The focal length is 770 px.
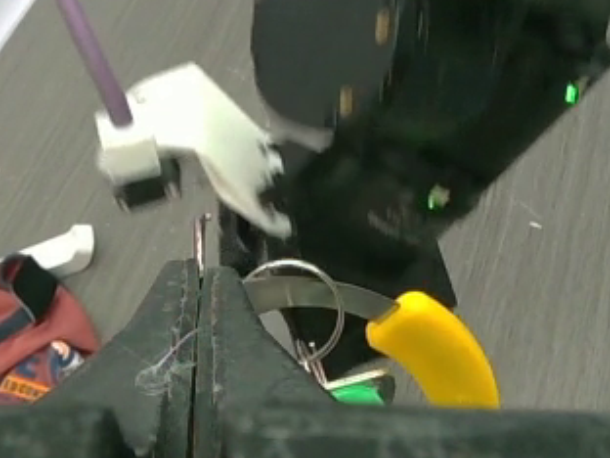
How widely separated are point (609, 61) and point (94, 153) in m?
0.534

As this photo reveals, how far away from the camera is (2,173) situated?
72.1 cm

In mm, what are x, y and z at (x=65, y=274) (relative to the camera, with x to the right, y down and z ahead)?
(-201, 39, 626)

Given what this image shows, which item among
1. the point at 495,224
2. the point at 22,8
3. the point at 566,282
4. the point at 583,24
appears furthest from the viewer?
the point at 22,8

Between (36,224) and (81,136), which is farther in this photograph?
(81,136)

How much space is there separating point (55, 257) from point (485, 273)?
33.6 centimetres

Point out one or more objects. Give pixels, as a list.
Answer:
- thin silvery keyring (298, 302)
- yellow-tagged key (440, 349)
- green-tagged key (360, 392)

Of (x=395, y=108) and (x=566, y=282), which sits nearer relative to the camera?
(x=395, y=108)

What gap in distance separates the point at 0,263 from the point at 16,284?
2.56 inches

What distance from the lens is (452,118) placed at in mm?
233

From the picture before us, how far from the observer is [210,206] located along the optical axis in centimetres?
63.6

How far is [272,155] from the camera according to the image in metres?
0.314

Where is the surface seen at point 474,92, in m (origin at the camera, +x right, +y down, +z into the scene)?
(0.049, -0.040, 0.232)

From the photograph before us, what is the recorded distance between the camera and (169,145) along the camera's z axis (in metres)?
0.269

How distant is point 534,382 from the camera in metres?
0.499

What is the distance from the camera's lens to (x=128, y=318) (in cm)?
59.6

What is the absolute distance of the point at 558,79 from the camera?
25.2 cm

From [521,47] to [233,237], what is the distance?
124 mm
